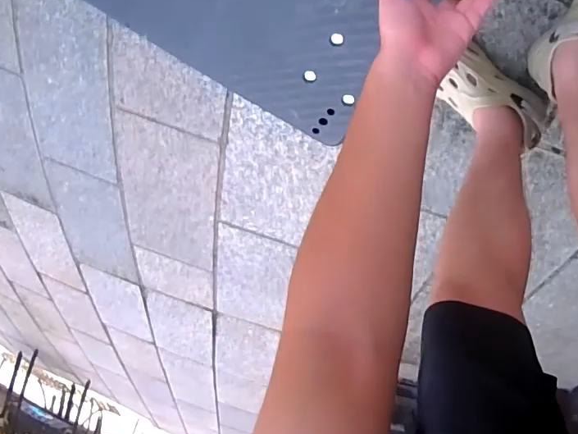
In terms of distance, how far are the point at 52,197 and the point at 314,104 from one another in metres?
1.234

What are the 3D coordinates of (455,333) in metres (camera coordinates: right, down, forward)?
(0.177, 0.130, 0.527)

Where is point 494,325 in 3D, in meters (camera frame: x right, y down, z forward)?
(0.212, 0.119, 0.499)

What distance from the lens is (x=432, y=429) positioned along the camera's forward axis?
49.2cm

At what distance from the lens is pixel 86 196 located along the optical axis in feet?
5.100

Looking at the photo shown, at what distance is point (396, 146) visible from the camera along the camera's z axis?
0.387 m

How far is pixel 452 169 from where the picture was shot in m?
1.040

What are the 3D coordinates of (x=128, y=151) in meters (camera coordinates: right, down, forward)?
(-0.445, -0.163, 1.321)

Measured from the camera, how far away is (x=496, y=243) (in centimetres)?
60.4

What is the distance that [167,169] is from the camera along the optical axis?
1.328 meters

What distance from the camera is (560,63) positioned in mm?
672

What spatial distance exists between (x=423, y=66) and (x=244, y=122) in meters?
0.738

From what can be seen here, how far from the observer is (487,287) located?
1.832 feet

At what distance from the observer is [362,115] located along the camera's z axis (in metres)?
0.405
